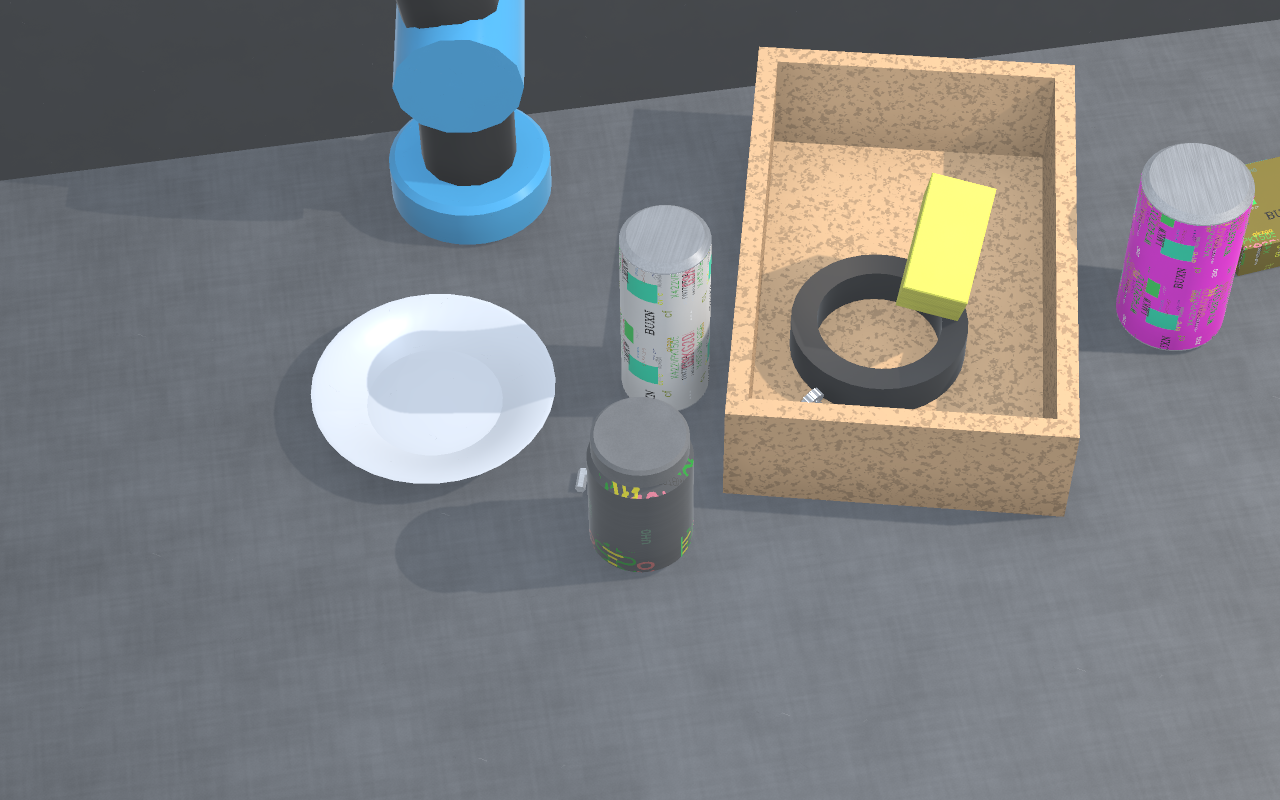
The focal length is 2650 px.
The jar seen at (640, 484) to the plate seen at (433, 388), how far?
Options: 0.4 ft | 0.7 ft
0.7 ft
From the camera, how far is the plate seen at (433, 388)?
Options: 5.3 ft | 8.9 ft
5.3 ft
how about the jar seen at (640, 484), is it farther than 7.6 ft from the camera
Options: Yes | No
No
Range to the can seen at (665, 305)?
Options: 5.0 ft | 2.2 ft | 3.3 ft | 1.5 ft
5.0 ft
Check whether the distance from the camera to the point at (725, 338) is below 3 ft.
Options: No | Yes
No
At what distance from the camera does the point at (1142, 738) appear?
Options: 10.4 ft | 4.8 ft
4.8 ft
